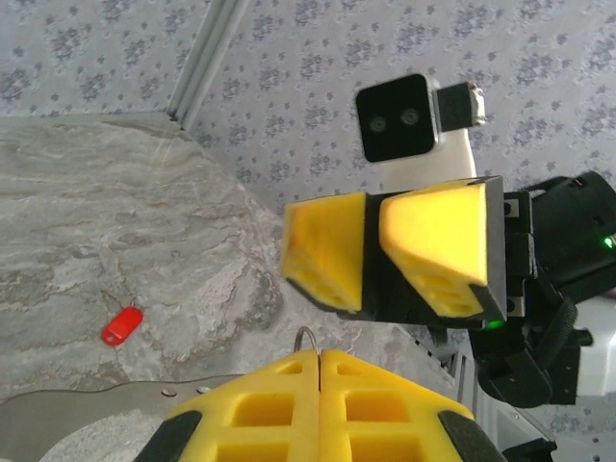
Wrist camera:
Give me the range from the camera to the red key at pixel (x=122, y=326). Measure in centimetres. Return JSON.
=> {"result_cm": 37.1}
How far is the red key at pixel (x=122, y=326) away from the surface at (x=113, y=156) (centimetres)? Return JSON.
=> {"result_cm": 29.3}
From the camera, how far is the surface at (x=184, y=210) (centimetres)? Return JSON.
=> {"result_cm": 55.5}
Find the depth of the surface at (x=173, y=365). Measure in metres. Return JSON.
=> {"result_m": 0.379}
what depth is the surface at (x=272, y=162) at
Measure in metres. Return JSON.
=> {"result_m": 0.752}
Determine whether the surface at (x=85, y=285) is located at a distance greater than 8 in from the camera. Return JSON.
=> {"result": true}
